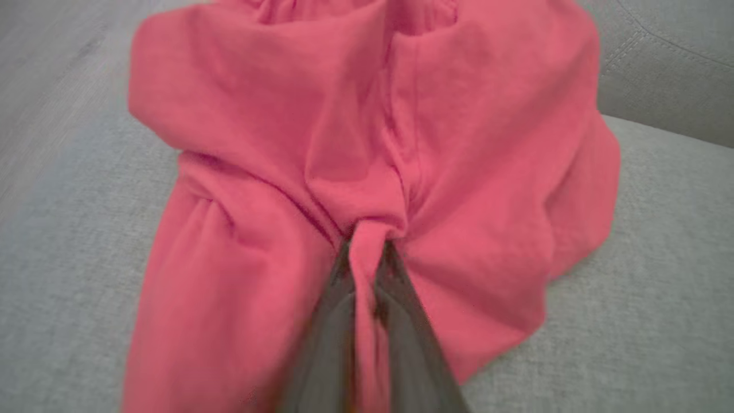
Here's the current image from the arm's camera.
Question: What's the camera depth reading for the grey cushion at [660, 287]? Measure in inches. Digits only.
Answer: 3.8

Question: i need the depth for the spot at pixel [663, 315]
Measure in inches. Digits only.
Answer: 3.6

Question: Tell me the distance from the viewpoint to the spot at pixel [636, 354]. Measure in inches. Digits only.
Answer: 3.4

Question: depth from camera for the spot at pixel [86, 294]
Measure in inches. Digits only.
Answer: 3.8

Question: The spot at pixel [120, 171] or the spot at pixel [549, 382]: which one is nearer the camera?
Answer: spot at pixel [549, 382]

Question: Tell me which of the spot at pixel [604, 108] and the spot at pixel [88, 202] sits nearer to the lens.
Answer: spot at pixel [88, 202]

